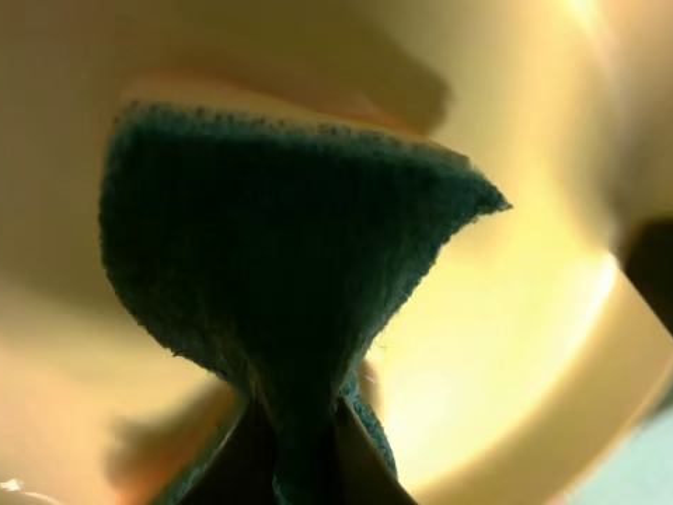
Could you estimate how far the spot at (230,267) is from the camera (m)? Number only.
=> 0.085
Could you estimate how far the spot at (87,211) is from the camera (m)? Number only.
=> 0.087
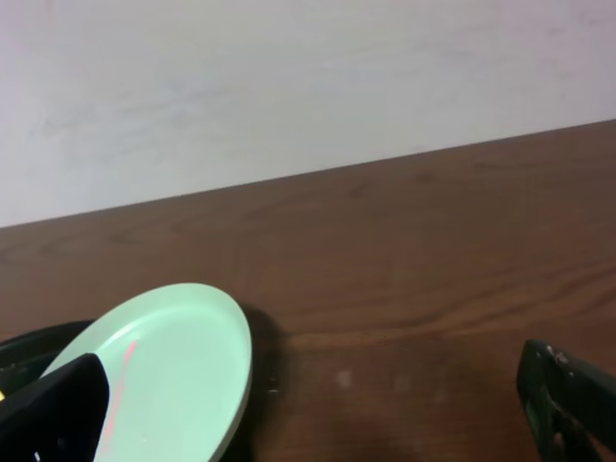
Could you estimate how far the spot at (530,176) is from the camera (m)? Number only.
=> 0.491
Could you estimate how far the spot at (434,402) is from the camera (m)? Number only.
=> 0.271
